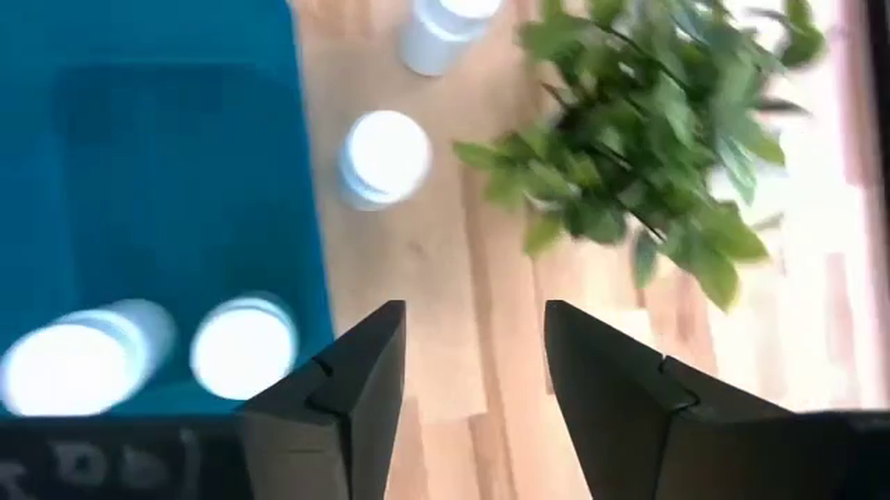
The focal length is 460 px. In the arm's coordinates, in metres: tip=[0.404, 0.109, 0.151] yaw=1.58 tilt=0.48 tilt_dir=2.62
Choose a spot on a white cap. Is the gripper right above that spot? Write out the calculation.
White cap: at (245, 339)
Where the gripper would land: (388, 295)
Gap right in the image ≈ -0.066 m
Gap up in the image ≈ -0.013 m
Image right, in the arm's axes = (cos(yaw), sin(yaw)) = (cos(1.58), sin(1.58)) = (-0.009, 1.000)
Image up, in the arm's axes = (-sin(yaw), cos(yaw)) = (-1.000, -0.009)
Move = gap right × image right + gap up × image up = -0.066 × (-0.009, 1.000) + (-0.013) × (-1.000, -0.009) = (0.014, -0.066) m
New position = tip + move = (0.404, 0.109) + (0.014, -0.066) = (0.418, 0.043) m
Length of the move = √(0.014² + (-0.066)²) = 0.067 m
Lined up (within 0.02 m)? 0.067 ≥ 0.02, so no
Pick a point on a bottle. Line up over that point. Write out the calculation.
Bottle: at (447, 25)
Where the gripper would land: (388, 295)
Gap right in the image ≈ 0.019 m
Gap up in the image ≈ 0.134 m
Image right, in the arm's axes = (cos(yaw), sin(yaw)) = (cos(1.58), sin(1.58)) = (-0.009, 1.000)
Image up, in the arm's axes = (-sin(yaw), cos(yaw)) = (-1.000, -0.009)
Move = gap right × image right + gap up × image up = 0.019 × (-0.009, 1.000) + 0.134 × (-1.000, -0.009) = (-0.134, 0.018) m
New position = tip + move = (0.404, 0.109) + (-0.134, 0.018) = (0.270, 0.127) m
Length of the move = √((-0.134)² + 0.018²) = 0.135 m
Lined up before the move (within 0.02 m)? 0.135 ≥ 0.02, so no
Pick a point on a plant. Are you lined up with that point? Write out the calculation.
Plant: at (665, 70)
Where the gripper would land: (388, 295)
Gap right in the image ≈ 0.088 m
Gap up in the image ≈ 0.091 m
Image right, in the arm's axes = (cos(yaw), sin(yaw)) = (cos(1.58), sin(1.58)) = (-0.009, 1.000)
Image up, in the arm's axes = (-sin(yaw), cos(yaw)) = (-1.000, -0.009)
Move = gap right × image right + gap up × image up = 0.088 × (-0.009, 1.000) + 0.091 × (-1.000, -0.009) = (-0.092, 0.087) m
New position = tip + move = (0.404, 0.109) + (-0.092, 0.087) = (0.312, 0.196) m
Length of the move = √((-0.092)² + 0.087²) = 0.127 m
Lined up (within 0.02 m)? 0.127 ≥ 0.02, so no
